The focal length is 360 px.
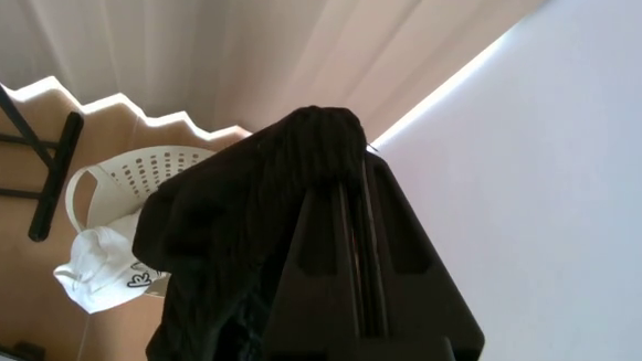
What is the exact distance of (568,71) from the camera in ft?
2.385

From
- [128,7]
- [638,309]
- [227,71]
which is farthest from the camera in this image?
[227,71]

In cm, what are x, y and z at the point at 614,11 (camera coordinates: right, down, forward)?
(54.9, -31.6, 65.0)

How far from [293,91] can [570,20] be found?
28.27 inches

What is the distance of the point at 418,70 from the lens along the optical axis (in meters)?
1.028

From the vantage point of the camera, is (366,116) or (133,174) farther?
(366,116)

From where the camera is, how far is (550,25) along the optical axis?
765 millimetres

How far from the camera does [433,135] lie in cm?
108.9

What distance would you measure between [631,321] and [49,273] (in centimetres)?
133.9

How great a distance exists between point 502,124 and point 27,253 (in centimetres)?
131.2

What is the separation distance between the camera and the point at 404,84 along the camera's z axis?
1091 mm

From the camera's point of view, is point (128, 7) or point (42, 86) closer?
point (128, 7)

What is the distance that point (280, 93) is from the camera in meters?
1.123

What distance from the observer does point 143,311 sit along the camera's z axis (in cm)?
103.3

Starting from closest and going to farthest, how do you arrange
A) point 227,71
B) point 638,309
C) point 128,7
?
1. point 638,309
2. point 128,7
3. point 227,71

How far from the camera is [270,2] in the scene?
787 mm

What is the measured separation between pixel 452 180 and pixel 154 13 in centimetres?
86.2

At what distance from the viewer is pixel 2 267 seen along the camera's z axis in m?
0.955

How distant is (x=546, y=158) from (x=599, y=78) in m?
0.178

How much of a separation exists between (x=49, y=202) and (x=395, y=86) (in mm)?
1074

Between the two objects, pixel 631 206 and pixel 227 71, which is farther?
pixel 227 71

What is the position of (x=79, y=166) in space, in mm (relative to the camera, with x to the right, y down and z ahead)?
(-750, -45, 1104)

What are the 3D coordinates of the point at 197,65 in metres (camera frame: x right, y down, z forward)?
(-0.344, -0.321, 0.994)
